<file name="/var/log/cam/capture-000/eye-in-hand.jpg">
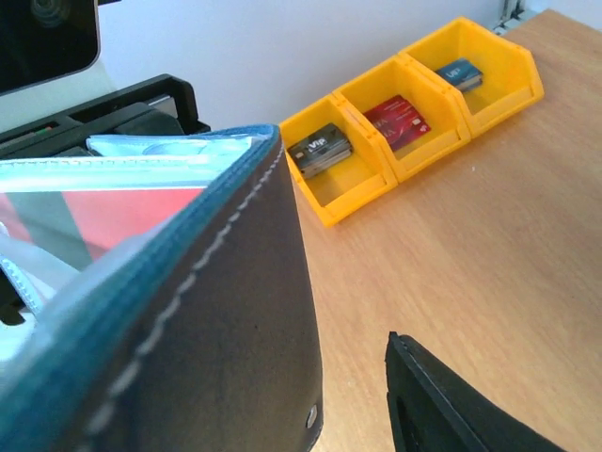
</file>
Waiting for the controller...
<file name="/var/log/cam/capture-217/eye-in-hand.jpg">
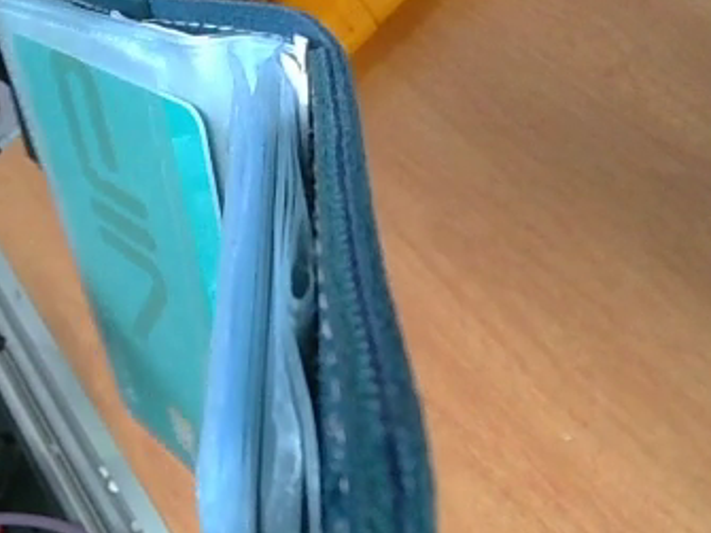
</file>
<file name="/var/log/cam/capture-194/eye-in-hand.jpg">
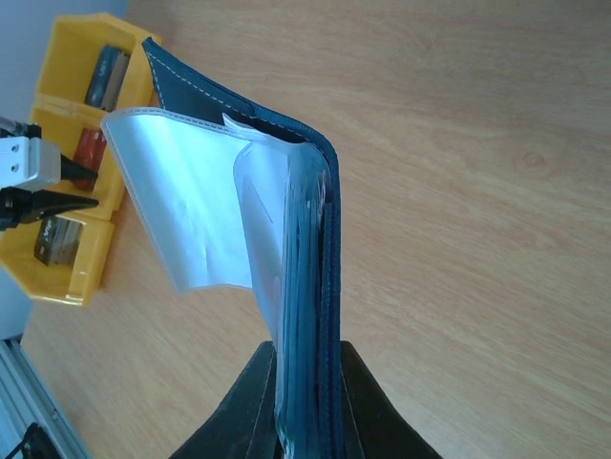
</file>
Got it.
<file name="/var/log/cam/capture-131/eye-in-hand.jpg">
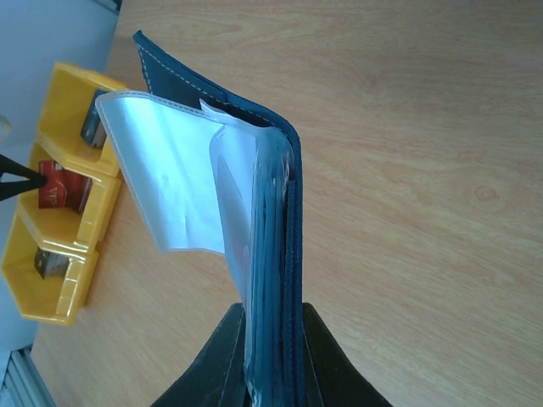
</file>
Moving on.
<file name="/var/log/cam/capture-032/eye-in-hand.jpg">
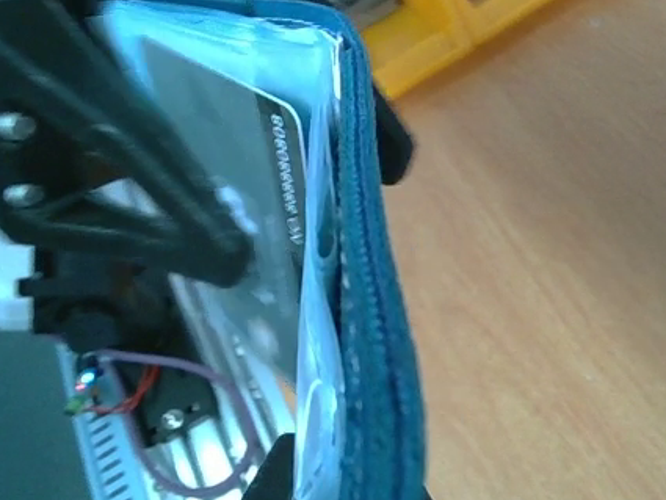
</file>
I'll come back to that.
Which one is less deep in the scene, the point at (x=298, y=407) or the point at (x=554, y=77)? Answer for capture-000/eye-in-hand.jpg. the point at (x=298, y=407)
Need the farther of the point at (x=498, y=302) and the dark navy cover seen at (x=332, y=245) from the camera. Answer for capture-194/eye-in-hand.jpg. the point at (x=498, y=302)
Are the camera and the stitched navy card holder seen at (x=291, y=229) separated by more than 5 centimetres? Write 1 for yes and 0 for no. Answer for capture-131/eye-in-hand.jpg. 1
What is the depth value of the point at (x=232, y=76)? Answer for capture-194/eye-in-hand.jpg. 42.4 centimetres
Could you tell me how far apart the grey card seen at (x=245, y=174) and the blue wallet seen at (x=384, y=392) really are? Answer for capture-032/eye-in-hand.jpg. 6.5 centimetres
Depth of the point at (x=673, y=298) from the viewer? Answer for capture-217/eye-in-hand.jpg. 44.5 centimetres
